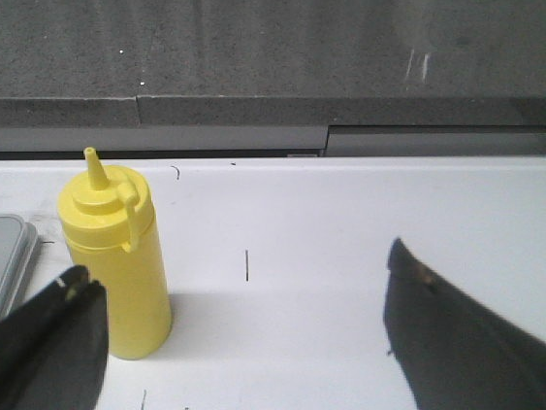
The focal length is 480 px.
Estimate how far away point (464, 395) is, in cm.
8.0
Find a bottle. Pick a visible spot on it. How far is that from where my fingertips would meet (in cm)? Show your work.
Where the fingertips would meet: pixel (245, 297), depth ≈ 11.7 cm
Bottle: pixel (105, 206), depth ≈ 29.6 cm
Forward = object depth - fingertip depth = 29.6 - 11.7 = 17.9 cm
Right of the fingertips ≈ -8.2 cm
Down from the fingertips ≈ -0.7 cm
Straight-line distance = √(forward² + right² + down²) = √(17.9² + (-8.2)² + (-0.7)²) = 19.7 cm
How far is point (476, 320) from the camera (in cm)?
8.2
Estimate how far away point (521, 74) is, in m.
0.563
